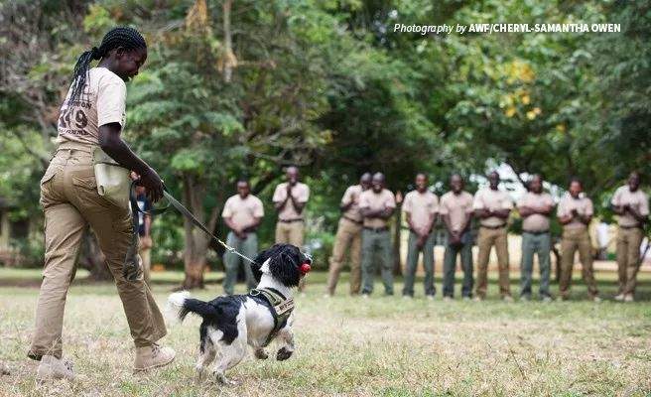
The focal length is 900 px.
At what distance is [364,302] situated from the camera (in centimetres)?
1537

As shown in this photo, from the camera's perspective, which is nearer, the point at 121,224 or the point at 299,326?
the point at 121,224

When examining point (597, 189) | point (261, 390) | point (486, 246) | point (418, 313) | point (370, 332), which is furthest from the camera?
point (597, 189)

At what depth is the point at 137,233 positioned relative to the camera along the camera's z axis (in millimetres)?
6391

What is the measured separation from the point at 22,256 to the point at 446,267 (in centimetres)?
3044

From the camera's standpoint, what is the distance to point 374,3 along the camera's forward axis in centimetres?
2716

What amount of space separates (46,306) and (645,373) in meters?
4.42

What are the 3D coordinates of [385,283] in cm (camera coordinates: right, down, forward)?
(118, 167, 1770)

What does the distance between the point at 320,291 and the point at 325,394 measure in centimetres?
1432

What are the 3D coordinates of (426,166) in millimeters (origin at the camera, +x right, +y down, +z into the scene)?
(2998, -960, 26781)

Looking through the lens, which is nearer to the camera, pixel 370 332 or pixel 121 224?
pixel 121 224

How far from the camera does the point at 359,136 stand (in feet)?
86.1

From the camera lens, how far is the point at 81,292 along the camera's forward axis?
63.4 feet

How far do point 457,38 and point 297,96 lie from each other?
3.80m

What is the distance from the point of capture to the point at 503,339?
9273mm

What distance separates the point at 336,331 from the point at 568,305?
20.2 ft

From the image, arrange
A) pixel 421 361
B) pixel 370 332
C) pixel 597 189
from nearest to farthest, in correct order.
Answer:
pixel 421 361 → pixel 370 332 → pixel 597 189

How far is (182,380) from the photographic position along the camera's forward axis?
639 cm

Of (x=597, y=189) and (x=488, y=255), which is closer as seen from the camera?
(x=488, y=255)

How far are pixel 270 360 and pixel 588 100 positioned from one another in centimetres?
1416

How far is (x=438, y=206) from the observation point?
17.0m

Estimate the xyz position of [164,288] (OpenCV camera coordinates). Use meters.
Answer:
(-3.92, 2.18, 21.89)

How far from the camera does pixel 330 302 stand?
15375 millimetres
